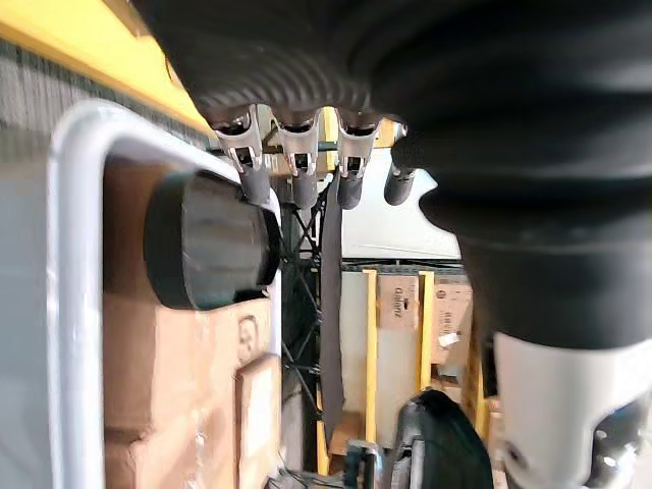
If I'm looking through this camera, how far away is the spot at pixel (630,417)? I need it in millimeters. Around 72 millimeters.
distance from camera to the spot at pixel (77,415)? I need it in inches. The spot at pixel (77,415) sits about 7.1 inches away.
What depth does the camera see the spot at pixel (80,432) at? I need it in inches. It's about 7.1 inches away.
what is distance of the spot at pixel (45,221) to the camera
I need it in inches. Estimated at 6.9 inches.
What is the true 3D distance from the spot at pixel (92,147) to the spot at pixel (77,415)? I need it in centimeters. Roughly 15.9 centimeters in a straight line.
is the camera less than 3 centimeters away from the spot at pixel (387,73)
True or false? false
